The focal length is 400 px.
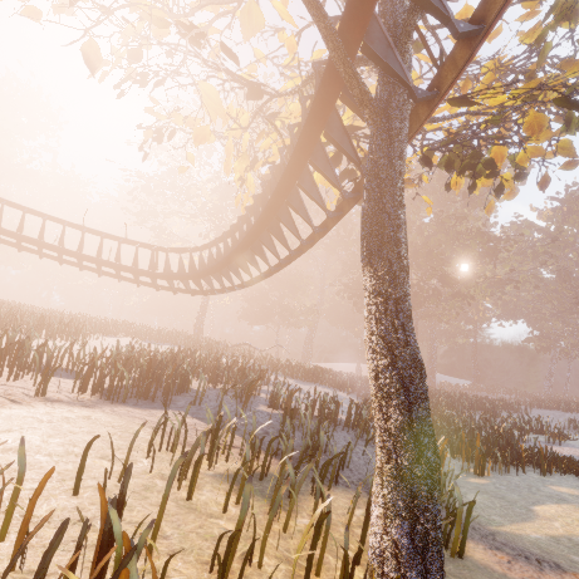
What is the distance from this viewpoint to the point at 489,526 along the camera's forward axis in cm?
762

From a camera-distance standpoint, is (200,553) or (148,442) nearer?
(200,553)

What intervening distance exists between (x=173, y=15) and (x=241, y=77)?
2.78 metres

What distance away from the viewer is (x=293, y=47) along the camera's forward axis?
9.77 m

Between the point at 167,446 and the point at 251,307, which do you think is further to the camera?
the point at 251,307

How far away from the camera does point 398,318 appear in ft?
15.7

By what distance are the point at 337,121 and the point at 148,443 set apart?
667cm

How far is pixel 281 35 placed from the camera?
35.9 feet

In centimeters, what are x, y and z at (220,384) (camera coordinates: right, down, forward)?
(-300, 422, 1732)

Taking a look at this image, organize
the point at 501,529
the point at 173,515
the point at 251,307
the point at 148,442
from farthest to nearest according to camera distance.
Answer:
1. the point at 251,307
2. the point at 501,529
3. the point at 148,442
4. the point at 173,515

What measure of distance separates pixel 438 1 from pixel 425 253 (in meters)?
41.2

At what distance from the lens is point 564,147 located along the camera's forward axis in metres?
10.8

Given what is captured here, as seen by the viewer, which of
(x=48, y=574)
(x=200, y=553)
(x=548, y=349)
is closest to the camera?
(x=48, y=574)

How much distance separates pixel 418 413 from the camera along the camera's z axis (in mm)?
4459

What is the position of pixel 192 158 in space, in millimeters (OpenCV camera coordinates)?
(-2629, -3520, 11272)

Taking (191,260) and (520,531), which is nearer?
(520,531)

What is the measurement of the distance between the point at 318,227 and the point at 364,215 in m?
4.64

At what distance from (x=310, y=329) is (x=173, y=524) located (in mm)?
49355

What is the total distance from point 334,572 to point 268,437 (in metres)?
5.47

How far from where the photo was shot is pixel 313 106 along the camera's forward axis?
21.9 ft

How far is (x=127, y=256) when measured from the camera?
6960cm

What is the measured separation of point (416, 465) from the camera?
4.20 m

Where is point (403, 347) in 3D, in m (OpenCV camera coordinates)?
(1.34, 0.69, 4.66)
